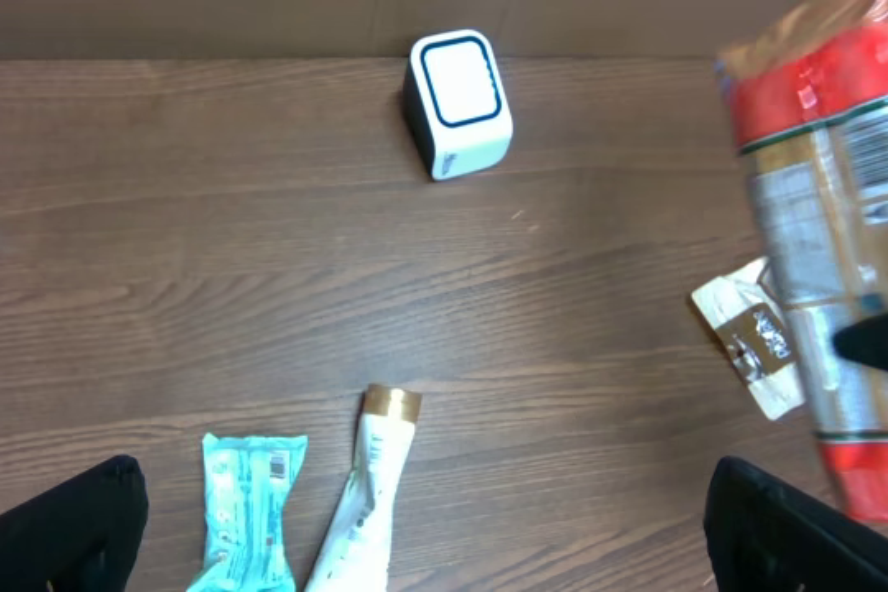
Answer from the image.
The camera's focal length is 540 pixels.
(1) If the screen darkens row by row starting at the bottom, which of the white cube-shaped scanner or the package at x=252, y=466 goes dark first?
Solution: The package.
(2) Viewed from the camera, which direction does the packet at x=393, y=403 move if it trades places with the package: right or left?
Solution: Left.
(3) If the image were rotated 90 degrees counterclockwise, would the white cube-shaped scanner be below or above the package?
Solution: Above.
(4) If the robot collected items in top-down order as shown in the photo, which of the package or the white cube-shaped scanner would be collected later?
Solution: The package.
